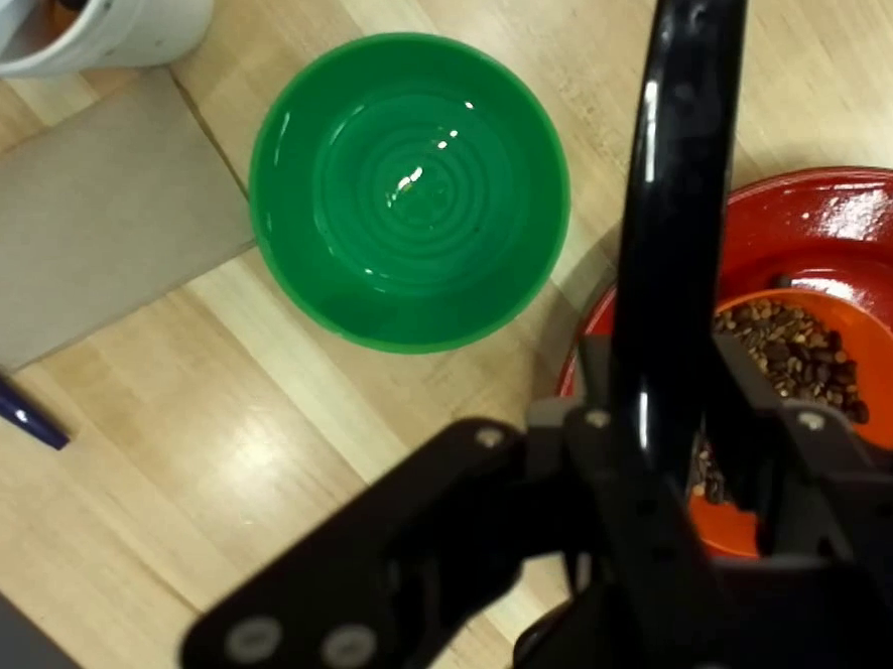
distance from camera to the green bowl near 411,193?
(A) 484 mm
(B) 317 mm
B
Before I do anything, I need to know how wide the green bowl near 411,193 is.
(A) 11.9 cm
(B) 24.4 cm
A
